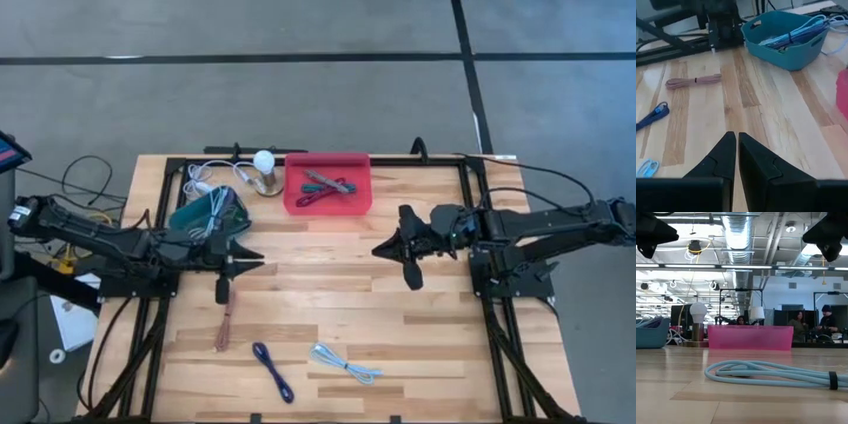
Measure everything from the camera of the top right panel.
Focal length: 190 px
estimated depth of the teal bin at column 786, row 35 = 51.8 centimetres
range to point column 734, row 146 = 8.5 centimetres
point column 691, row 83 z-depth = 52.1 centimetres
point column 810, row 70 camera depth = 50.2 centimetres
distance from the teal bin at column 786, row 35 to point column 734, row 115 = 25.9 centimetres
